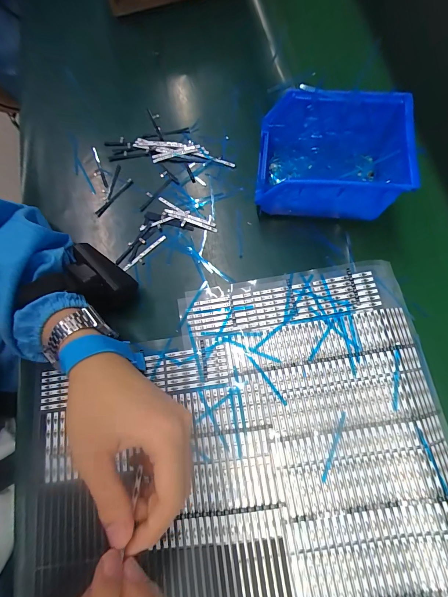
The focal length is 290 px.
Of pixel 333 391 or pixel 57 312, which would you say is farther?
pixel 333 391

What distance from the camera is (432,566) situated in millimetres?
234

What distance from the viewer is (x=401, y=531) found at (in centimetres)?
24.4

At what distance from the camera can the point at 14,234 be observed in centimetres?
25.7

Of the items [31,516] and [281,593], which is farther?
[31,516]

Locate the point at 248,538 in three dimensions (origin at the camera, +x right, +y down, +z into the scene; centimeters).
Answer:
(2.1, 20.2, 24.8)

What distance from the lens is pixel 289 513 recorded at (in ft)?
0.824

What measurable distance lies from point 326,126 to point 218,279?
0.661ft

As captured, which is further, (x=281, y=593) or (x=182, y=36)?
(x=182, y=36)

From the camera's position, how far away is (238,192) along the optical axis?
0.350m

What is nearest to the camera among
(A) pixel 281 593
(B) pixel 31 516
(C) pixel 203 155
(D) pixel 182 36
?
(A) pixel 281 593

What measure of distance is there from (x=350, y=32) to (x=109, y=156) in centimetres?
90.0

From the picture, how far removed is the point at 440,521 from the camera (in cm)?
24.0

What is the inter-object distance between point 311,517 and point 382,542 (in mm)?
59

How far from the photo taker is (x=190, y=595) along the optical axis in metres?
0.245

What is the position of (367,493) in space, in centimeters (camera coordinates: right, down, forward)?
(12.3, 16.8, 25.3)

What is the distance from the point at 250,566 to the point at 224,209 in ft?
1.116

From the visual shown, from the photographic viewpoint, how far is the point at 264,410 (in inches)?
10.84

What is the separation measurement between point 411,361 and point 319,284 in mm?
112

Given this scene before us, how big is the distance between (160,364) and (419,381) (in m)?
0.249

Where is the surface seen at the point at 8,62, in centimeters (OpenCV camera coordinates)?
(-45.7, -50.0, 62.3)

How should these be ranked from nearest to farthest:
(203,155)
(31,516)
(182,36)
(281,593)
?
(281,593)
(31,516)
(203,155)
(182,36)

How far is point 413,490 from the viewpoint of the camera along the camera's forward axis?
249mm
